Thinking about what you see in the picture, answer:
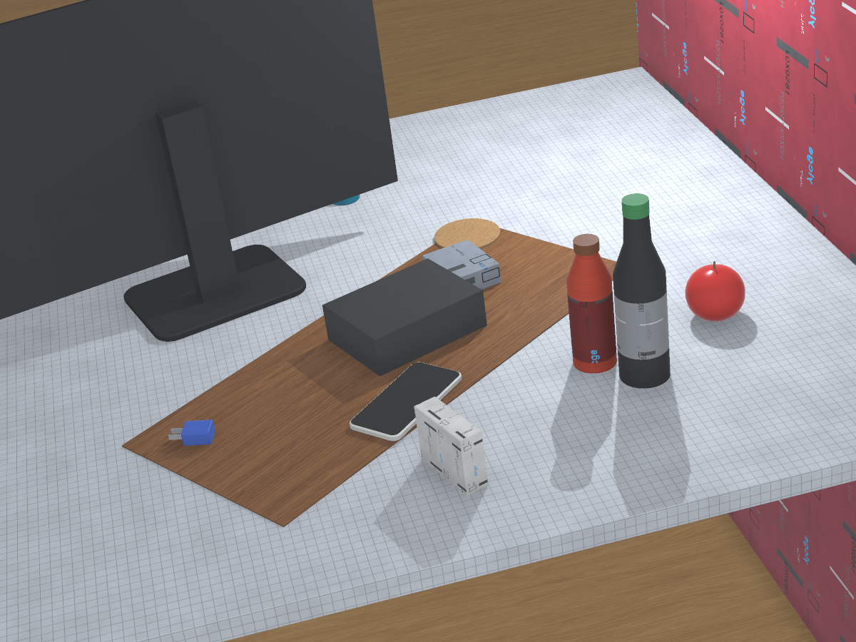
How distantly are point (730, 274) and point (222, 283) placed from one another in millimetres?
679

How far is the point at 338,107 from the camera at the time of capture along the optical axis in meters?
2.058

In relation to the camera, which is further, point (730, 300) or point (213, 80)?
point (213, 80)

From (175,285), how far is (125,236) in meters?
0.141

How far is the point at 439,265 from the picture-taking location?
1964 millimetres

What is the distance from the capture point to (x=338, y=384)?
184.6cm

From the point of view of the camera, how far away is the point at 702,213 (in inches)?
83.34

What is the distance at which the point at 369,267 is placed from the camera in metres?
2.099

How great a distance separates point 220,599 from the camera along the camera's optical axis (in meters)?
1.529

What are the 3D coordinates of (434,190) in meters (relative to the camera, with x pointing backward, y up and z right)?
(-2.284, 0.198, 0.010)

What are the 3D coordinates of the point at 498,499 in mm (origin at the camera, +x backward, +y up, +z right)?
(-1615, -191, 76)

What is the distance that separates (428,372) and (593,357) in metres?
0.200

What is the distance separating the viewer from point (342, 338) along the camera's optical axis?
190.0cm

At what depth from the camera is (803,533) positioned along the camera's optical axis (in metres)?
2.343

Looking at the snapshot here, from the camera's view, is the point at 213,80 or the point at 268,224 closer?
the point at 213,80

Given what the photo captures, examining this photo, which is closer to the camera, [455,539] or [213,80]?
[455,539]

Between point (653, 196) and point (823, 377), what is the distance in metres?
0.521
